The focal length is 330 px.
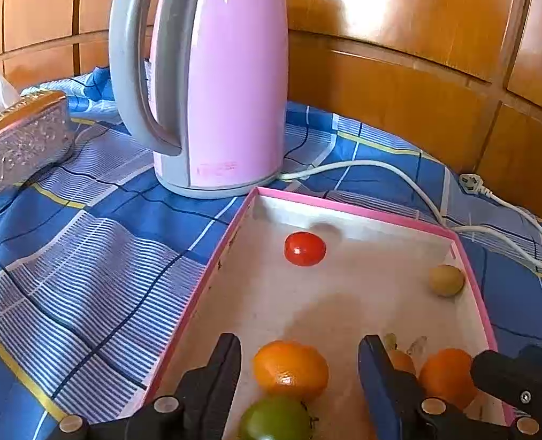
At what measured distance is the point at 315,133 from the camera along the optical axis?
0.460 meters

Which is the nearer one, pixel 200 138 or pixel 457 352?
pixel 457 352

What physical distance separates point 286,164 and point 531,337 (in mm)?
324

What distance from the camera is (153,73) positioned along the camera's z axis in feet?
0.833

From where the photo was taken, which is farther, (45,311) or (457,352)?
(45,311)

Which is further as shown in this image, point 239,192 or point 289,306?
point 239,192

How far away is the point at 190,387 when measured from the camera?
8.3 cm

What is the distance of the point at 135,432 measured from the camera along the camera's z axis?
0.202 ft

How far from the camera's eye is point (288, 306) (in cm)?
21.5

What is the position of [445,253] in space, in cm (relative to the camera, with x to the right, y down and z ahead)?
(15.5, 2.7, 26.2)

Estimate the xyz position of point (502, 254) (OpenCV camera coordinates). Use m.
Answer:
(0.246, 0.031, 0.288)

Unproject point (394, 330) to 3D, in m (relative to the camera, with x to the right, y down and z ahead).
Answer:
(0.084, 0.074, 0.204)

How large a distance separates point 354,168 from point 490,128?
222 mm

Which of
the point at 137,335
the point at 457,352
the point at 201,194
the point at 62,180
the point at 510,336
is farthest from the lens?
the point at 62,180

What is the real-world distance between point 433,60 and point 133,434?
48.2cm

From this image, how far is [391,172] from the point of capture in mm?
408

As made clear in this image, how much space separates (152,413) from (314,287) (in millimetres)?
174

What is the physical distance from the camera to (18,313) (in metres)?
0.181

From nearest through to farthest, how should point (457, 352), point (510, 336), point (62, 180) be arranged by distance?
point (457, 352)
point (510, 336)
point (62, 180)

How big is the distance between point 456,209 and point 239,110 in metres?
0.274

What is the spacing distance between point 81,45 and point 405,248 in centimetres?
70.8

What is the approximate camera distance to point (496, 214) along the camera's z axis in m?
0.356

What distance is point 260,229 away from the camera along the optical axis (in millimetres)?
275
